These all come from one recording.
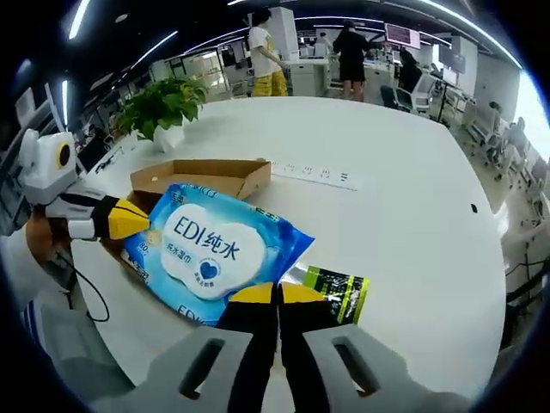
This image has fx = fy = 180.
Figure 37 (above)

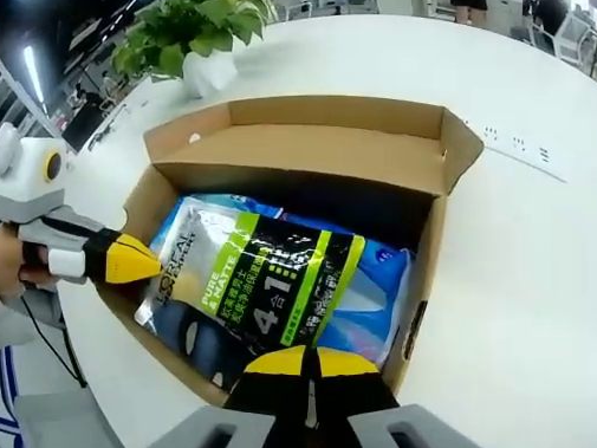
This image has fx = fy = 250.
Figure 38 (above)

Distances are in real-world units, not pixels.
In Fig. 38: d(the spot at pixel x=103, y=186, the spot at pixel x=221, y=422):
0.7 m.
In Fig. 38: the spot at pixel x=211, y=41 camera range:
0.4 m.
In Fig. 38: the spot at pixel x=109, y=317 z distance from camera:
0.3 m.
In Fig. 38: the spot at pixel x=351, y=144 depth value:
0.2 m.
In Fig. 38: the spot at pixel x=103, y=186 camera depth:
0.5 m.
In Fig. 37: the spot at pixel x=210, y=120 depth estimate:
0.8 m.
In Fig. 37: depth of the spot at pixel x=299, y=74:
2.3 m.
